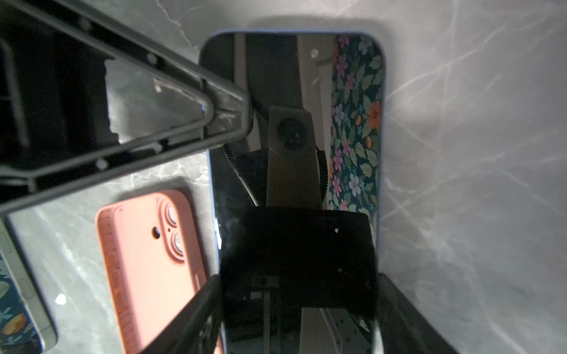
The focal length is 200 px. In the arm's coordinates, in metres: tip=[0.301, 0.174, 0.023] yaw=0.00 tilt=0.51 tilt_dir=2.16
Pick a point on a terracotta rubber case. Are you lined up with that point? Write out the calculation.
Terracotta rubber case: at (150, 248)
Going straight down, the gripper lands at: (293, 285)
Error right in the picture ≈ -0.105 m
Error up in the picture ≈ -0.001 m
Picture right, in the arm's axes = (cos(yaw), sin(yaw)) = (cos(0.00), sin(0.00)) = (1.000, 0.000)
Picture up, in the arm's axes = (-sin(yaw), cos(yaw)) = (0.000, 1.000)
Move = error right * picture right + error up * picture up = -0.105 * (1.000, 0.000) + (-0.001) * (0.000, 1.000) = (-0.105, -0.001) m
Target = tip + move = (0.301, 0.174) + (-0.105, -0.001) = (0.196, 0.173) m
Distance to move = sqrt((-0.105)^2 + (-0.001)^2) = 0.105 m
Lined up (within 0.02 m)? 0.105 >= 0.02, so no
